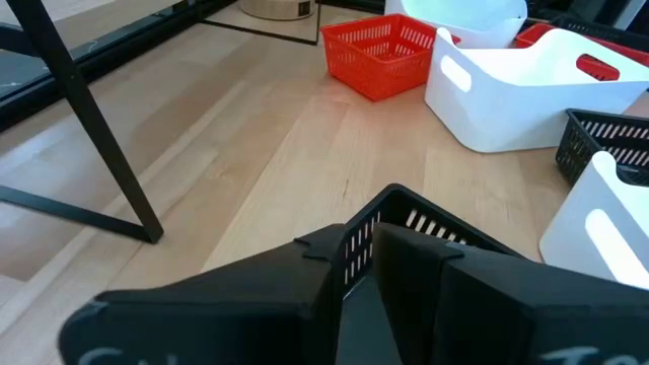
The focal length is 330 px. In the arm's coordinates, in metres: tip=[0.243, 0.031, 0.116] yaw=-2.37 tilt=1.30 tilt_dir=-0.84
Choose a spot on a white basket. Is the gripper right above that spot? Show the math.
White basket: pixel (501, 91)
Going straight down, the gripper lands: below the picture
Gap right in the picture ≈ 0.162 m
Gap up in the picture ≈ 0.232 m
Picture right, in the arm's axes = (cos(yaw), sin(yaw)) = (cos(-2.37), sin(-2.37)) = (-0.717, -0.697)
Picture up, in the arm's axes = (-sin(yaw), cos(yaw)) = (0.697, -0.717)
Move = gap right × picture right + gap up × picture up = 0.162 × (-0.717, -0.697) + 0.232 × (0.697, -0.717) = (0.046, -0.279) m
New position = tip + move = (0.243, 0.031) + (0.046, -0.279) = (0.289, -0.248) m
Length of the move = √(0.046² + (-0.279)²) = 0.283 m
Lined up (within 0.02 m)? 0.283 ≥ 0.02, so no
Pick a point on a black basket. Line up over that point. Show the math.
Black basket: pixel (614, 133)
Going straight down, the gripper lands: below the picture
Gap right in the picture ≈ 0.298 m
Gap up in the picture ≈ 0.230 m
Picture right, in the arm's axes = (cos(yaw), sin(yaw)) = (cos(-2.37), sin(-2.37)) = (-0.717, -0.697)
Picture up, in the arm's axes = (-sin(yaw), cos(yaw)) = (0.697, -0.717)
Move = gap right × picture right + gap up × picture up = 0.298 × (-0.717, -0.697) + 0.230 × (0.697, -0.717) = (-0.053, -0.373) m
New position = tip + move = (0.243, 0.031) + (-0.053, -0.373) = (0.190, -0.342) m
Length of the move = √((-0.053)² + (-0.373)²) = 0.377 m
Already lined up (within 0.02 m)? 0.377 ≥ 0.02, so no
